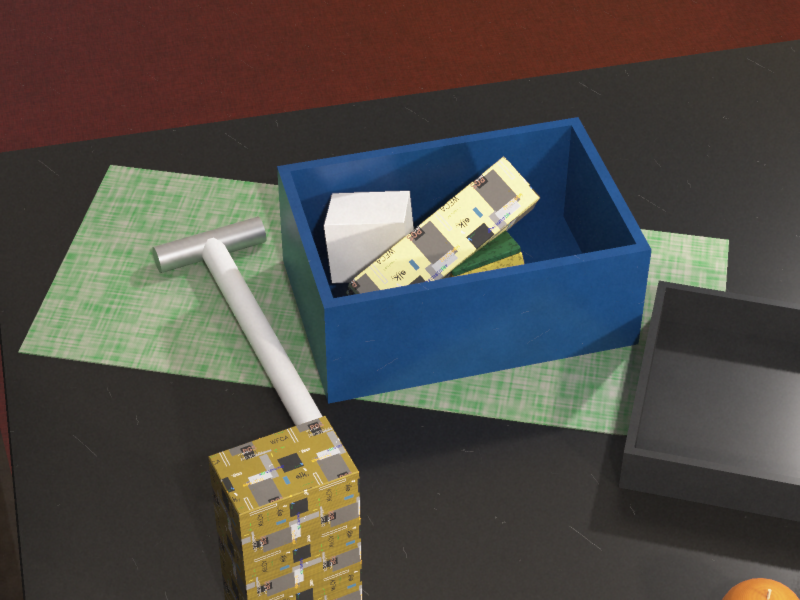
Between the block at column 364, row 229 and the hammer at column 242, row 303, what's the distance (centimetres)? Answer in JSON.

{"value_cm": 14}

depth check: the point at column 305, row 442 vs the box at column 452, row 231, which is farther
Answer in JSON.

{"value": "box at column 452, row 231"}

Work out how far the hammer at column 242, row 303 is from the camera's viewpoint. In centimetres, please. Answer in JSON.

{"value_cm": 159}

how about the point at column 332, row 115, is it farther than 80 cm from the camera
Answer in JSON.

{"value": true}

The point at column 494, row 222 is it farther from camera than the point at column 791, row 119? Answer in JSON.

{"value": false}

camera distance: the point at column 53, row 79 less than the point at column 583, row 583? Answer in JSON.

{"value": false}

